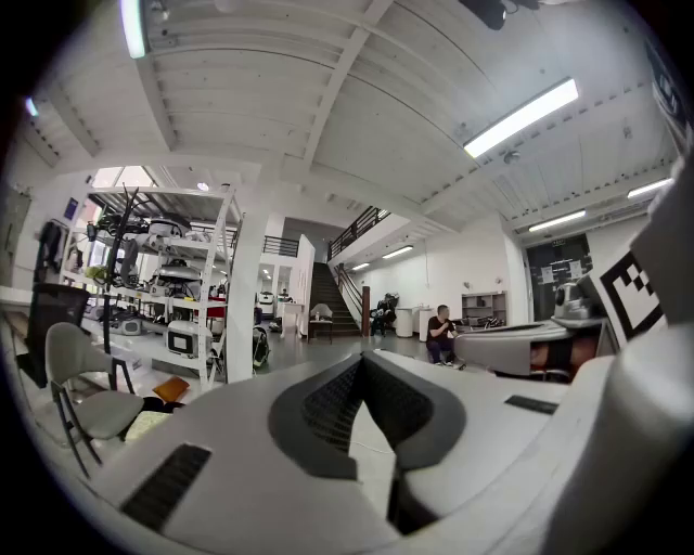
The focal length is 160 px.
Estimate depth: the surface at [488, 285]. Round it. Looks like 95 inches.
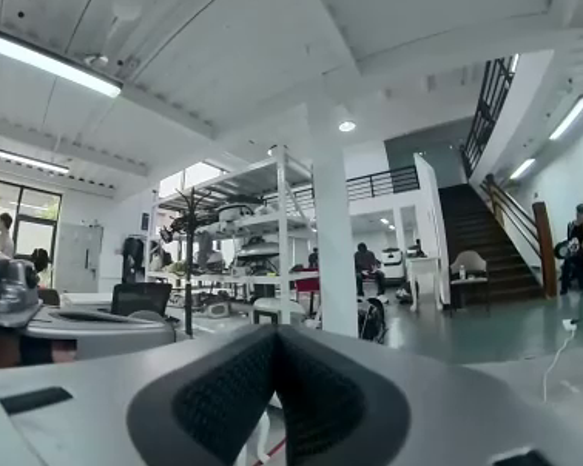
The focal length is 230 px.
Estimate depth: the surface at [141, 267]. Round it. Looks like 180 inches.
